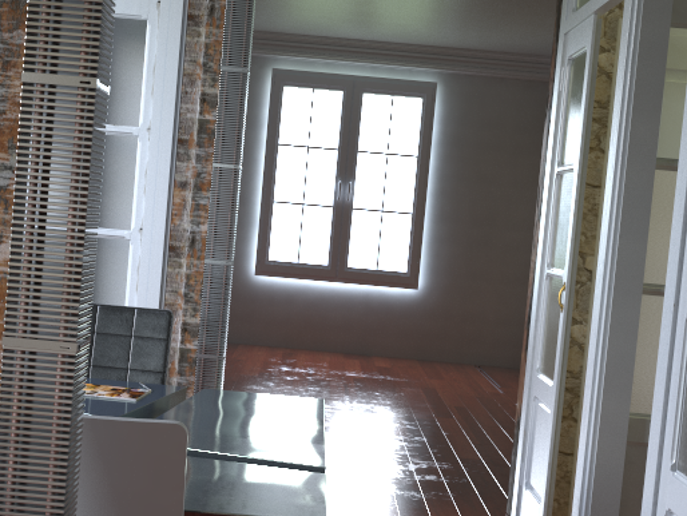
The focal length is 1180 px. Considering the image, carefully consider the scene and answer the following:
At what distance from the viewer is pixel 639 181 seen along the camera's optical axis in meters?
3.99

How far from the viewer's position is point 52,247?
1.76 metres

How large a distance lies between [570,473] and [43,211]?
3.99 m

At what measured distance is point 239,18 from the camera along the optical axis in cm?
485

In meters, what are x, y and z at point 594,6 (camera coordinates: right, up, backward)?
(0.95, 0.96, -4.57)

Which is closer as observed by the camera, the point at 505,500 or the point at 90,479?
the point at 90,479

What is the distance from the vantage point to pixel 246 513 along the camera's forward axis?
255 centimetres

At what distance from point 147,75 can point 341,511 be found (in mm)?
2100

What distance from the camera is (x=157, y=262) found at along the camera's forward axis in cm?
491

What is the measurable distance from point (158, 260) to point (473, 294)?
22.8 ft

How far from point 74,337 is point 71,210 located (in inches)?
7.5

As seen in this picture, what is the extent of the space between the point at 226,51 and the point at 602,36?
1.66 metres

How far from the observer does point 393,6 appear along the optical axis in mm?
9364

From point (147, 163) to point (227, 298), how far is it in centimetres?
65

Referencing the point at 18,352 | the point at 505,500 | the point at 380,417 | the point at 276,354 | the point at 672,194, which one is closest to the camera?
the point at 18,352

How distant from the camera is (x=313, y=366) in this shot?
10.3 meters

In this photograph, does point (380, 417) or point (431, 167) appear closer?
point (380, 417)

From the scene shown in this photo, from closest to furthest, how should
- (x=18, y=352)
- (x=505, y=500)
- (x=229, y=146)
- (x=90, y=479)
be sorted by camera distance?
(x=18, y=352) → (x=90, y=479) → (x=229, y=146) → (x=505, y=500)

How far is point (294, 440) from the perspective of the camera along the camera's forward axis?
3.43 meters

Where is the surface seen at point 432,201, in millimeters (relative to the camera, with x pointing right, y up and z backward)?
(856, 547, -11494)

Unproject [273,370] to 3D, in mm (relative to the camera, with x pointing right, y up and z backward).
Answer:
(-582, -935, -9758)

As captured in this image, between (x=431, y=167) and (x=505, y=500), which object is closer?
(x=505, y=500)

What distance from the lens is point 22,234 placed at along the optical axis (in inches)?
70.0
